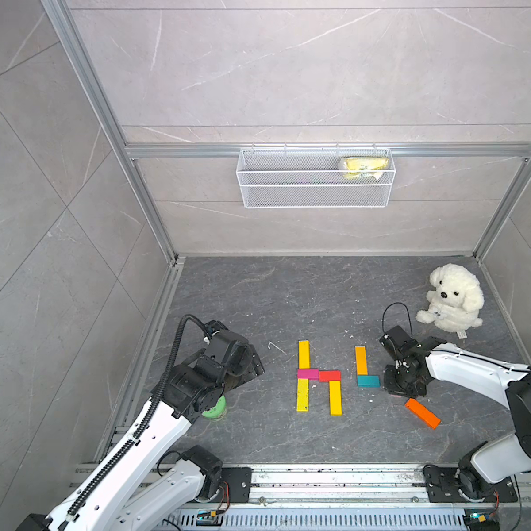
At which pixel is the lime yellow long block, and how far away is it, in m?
(302, 397), 0.879 m
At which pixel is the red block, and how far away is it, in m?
(324, 376), 0.924 m
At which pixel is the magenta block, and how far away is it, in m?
(302, 373), 0.924 m
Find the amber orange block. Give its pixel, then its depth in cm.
(362, 368), 92.4 cm
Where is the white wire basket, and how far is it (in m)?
(338, 177), 0.913 m
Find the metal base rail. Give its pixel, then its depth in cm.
(276, 498), 74.3 cm
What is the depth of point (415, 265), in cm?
120.9
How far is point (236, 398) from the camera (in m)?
0.89
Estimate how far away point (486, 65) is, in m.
0.79
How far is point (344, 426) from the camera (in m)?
0.84
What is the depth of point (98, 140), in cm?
85.2
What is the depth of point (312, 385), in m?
0.91
